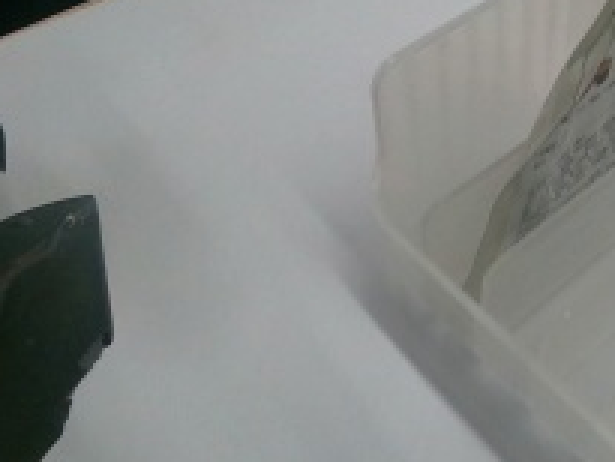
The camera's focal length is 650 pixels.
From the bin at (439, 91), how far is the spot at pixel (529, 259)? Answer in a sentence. The vector from the bin at (439, 91) to the spot at pixel (529, 259) has a length of 68 millimetres.
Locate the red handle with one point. I don't see a red handle.
